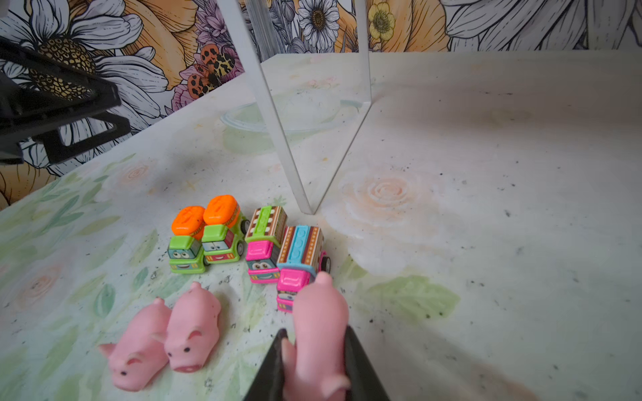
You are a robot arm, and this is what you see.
From the lens, the pink trucks at (266, 243) is about 159mm away.
The real-world distance between pixel (86, 331) and the orange-and-green trucks at (222, 236) is approximately 138mm.
In camera coordinates, the orange-and-green trucks at (222, 236) has a depth of 180mm.
The depth of pixel (417, 47) is 425mm.
Pixel (503, 319) and the pink pig at (319, 312) sit about 111mm from each other.
